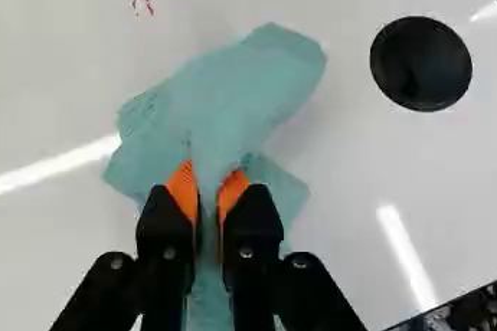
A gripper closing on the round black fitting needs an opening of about 91 mm.
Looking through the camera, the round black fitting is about 308 mm away.
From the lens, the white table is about 317 mm away.
